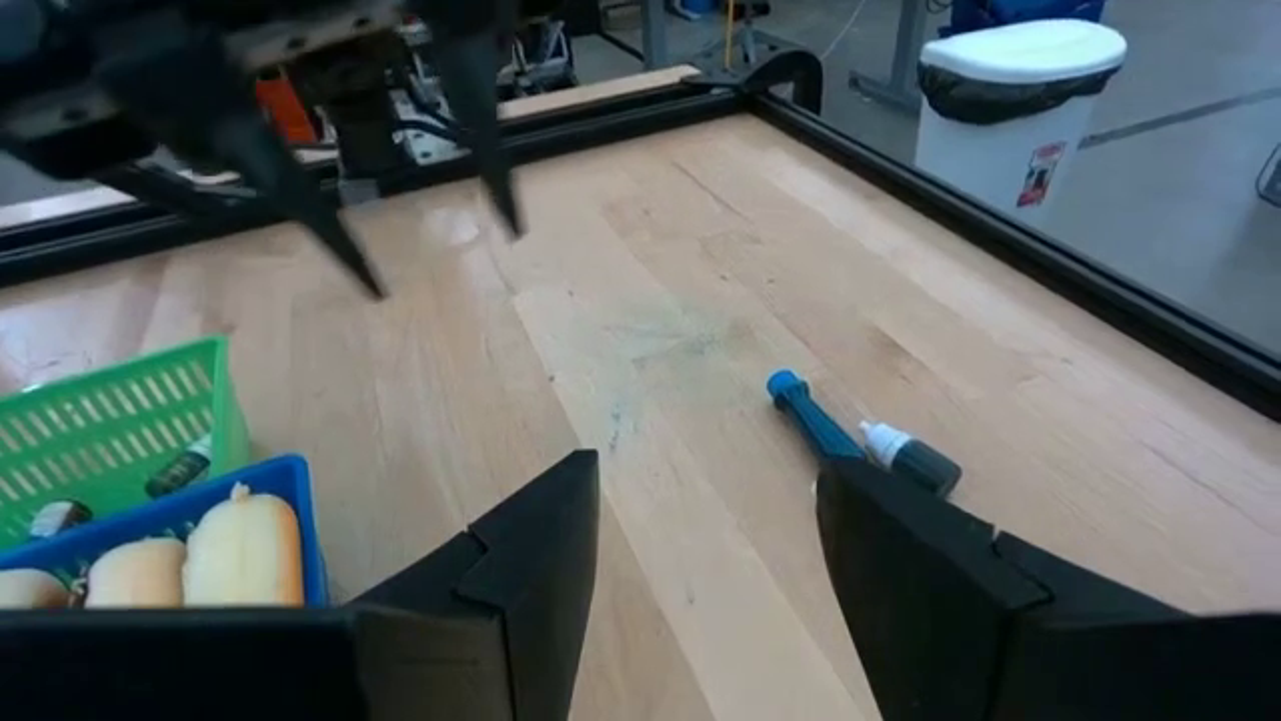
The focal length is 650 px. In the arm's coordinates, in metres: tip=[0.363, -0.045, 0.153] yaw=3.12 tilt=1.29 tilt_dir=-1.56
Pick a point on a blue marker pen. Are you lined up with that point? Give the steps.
Blue marker pen: pixel (809, 417)
Going straight down, the gripper lands: below the image
Gap right in the image ≈ 0.054 m
Gap up in the image ≈ 0.154 m
Image right, in the arm's axes = (cos(yaw), sin(yaw)) = (cos(3.12), sin(3.12)) = (-1.000, 0.022)
Image up, in the arm's axes = (-sin(yaw), cos(yaw)) = (-0.022, -1.000)
Move = gap right · image right + gap up · image up = 0.054 · (-1.000, 0.022) + 0.154 · (-0.022, -1.000) = (-0.057, -0.153) m
Goal = tip + move = (0.363, -0.045) + (-0.057, -0.153) = (0.306, -0.198) m
Distance to move = √((-0.057)² + (-0.153)²) = 0.163 m
Lined up (within 0.02 m)? 0.163 ≥ 0.02, so no
